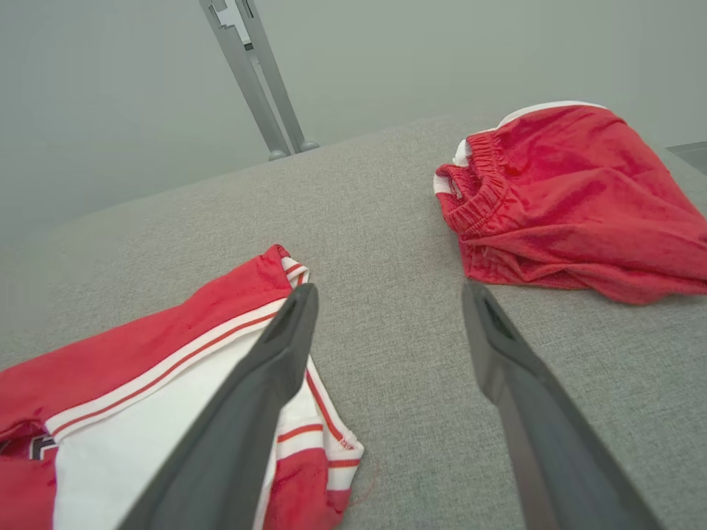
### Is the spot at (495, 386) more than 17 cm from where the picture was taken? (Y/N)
N

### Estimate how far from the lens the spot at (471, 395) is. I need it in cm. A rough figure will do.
Depth: 20 cm.

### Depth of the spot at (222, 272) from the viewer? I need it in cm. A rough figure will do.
It's 31 cm away.

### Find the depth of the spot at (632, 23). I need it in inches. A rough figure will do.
Close to 23 in.

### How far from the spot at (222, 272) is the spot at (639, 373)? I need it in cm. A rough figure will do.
Straight line: 29 cm.

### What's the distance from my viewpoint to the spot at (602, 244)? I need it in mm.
About 200 mm.

